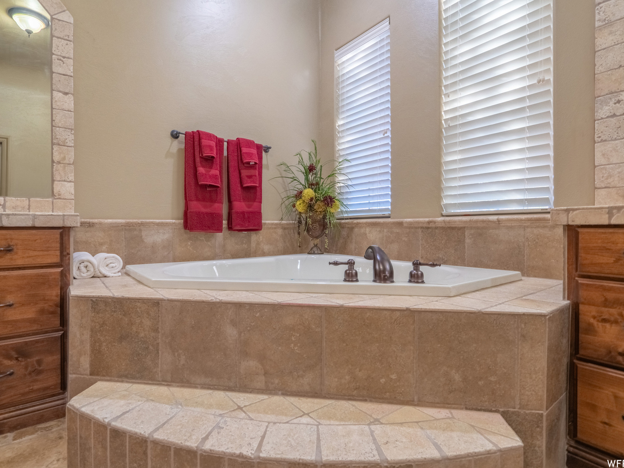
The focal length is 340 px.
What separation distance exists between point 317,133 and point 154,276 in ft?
6.62

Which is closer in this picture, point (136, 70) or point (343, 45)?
point (136, 70)

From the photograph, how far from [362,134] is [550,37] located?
4.14 ft

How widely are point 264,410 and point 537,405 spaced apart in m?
0.84

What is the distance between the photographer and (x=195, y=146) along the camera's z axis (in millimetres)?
2274

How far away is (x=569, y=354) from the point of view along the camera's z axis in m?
1.23

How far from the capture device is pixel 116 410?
3.44 feet

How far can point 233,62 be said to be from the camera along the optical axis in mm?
2558

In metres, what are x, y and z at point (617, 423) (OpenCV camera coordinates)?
(0.94, 0.58, 1.10)

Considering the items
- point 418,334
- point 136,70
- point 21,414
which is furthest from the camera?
point 136,70

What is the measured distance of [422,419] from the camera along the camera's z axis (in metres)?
1.05

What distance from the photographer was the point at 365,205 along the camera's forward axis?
106 inches

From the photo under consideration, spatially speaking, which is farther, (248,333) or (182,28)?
(182,28)

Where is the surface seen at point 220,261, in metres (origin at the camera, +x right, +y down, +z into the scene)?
(-0.59, 0.18, 2.17)

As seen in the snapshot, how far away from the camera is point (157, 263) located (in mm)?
2140

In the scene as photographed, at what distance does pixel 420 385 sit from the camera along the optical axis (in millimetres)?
1130

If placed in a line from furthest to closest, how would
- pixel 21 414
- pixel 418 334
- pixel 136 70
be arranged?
pixel 136 70 > pixel 21 414 > pixel 418 334

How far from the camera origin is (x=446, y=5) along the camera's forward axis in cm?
215

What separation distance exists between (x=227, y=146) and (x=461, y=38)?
165 centimetres

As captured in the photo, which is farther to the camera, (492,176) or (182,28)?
(182,28)

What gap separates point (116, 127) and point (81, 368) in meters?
1.47

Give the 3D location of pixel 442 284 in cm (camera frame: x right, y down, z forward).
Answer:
(51, 20, 135)

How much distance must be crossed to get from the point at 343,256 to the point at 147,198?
55.0 inches
